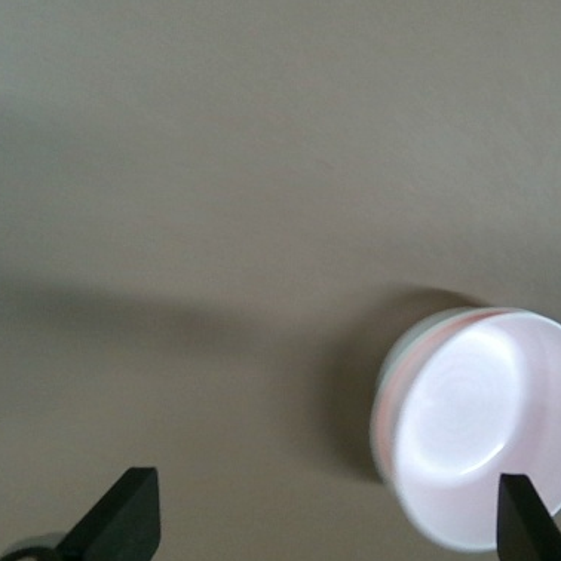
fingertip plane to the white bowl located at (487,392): 14.4 cm.
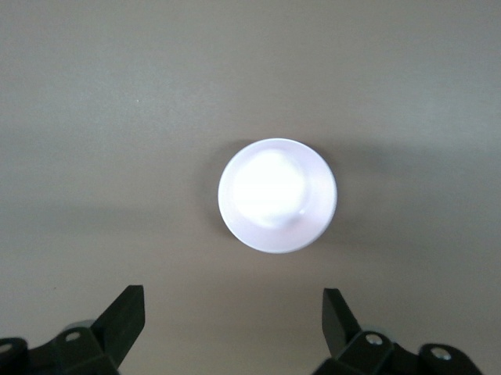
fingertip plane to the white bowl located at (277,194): 19.1 cm.
